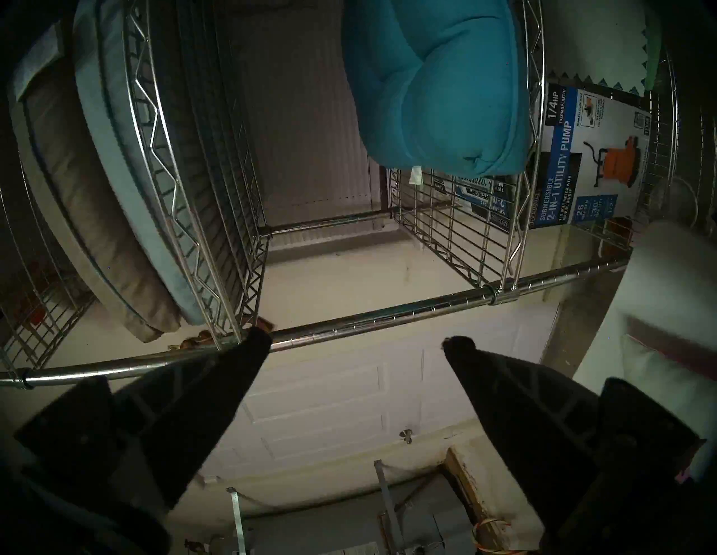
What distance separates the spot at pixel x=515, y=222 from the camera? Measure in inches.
12.1 inches.
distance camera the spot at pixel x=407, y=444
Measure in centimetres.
147.0 centimetres.
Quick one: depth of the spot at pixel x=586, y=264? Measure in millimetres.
398 millimetres.
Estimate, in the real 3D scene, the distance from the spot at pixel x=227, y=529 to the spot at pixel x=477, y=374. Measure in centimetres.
252.9 centimetres.
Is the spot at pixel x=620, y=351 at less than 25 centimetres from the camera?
No.
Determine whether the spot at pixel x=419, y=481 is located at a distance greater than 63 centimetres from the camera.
Yes.
